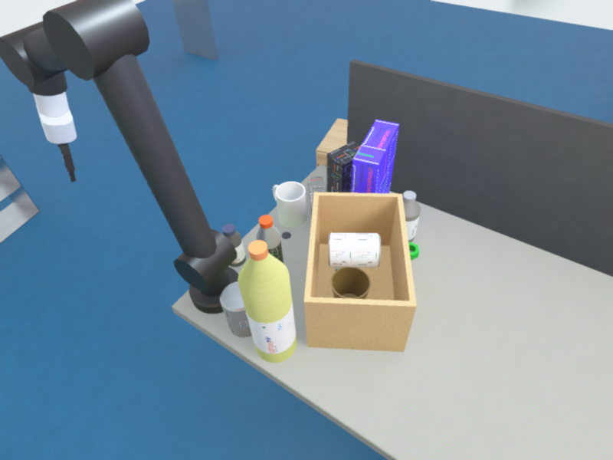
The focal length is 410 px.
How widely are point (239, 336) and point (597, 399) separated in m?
0.703

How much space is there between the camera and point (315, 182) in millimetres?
1174

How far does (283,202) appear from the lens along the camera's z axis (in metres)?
1.043

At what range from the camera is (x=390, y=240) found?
1.028 m

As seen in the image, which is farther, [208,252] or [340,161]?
[340,161]

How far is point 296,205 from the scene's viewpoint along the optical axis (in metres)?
1.049

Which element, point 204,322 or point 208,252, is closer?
point 208,252

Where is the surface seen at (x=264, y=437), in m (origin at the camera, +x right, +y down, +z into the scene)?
(-0.157, 0.780, 1.540)

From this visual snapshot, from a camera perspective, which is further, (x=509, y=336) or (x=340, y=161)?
(x=340, y=161)

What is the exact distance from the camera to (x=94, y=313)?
195.2 centimetres

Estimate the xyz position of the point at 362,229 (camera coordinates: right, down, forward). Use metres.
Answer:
(0.137, -0.001, 1.008)

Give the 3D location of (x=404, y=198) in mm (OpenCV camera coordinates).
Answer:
(232, -73, 966)

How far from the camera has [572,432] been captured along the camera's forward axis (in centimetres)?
72.8

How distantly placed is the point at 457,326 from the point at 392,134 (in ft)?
1.516

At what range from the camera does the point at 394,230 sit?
0.964m

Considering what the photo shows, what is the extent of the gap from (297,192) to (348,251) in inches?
12.34

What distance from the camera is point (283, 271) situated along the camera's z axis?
690 millimetres

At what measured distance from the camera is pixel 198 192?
8.318ft

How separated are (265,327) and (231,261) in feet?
0.656

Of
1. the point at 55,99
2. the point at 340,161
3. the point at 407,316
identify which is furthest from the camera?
the point at 340,161

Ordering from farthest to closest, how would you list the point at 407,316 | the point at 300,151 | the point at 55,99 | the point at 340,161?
1. the point at 300,151
2. the point at 340,161
3. the point at 55,99
4. the point at 407,316

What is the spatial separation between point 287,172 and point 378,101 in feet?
4.701

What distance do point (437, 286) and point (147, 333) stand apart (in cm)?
141.8
